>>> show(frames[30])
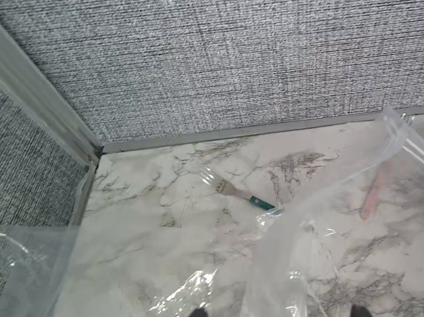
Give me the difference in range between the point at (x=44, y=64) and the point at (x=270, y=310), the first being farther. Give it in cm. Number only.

15.8

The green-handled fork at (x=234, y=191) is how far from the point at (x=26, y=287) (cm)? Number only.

33.9

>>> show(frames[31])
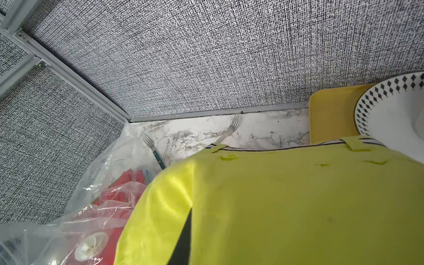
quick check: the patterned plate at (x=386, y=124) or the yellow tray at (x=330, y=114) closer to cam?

patterned plate

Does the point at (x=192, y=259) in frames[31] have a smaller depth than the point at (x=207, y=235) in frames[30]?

yes

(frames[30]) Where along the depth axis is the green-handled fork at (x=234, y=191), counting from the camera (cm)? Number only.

48.1

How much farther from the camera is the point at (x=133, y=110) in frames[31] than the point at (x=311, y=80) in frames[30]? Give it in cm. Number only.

27.0

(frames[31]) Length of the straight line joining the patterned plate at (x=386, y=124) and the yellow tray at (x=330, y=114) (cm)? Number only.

9.2

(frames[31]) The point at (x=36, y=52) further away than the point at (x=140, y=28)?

yes

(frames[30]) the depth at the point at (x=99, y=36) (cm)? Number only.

48.0

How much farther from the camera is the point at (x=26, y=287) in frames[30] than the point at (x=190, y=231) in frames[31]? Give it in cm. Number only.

41.3

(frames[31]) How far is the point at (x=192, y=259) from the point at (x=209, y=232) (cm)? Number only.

1.5

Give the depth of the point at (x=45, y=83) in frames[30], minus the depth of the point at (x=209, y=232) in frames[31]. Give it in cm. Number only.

46.6

